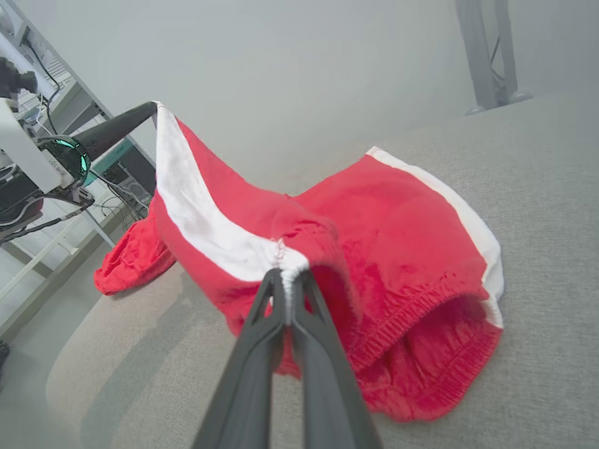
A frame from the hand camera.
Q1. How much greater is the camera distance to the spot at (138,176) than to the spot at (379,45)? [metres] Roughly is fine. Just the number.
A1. 1.09

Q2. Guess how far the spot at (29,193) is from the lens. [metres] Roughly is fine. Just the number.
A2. 0.24

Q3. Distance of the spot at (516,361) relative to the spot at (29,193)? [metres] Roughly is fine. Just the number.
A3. 0.36

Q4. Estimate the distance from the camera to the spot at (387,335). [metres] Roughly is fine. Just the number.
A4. 0.16

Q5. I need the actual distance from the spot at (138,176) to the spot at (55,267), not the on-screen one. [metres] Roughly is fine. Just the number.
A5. 1.42

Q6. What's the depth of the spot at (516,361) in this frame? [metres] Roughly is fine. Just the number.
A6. 0.16

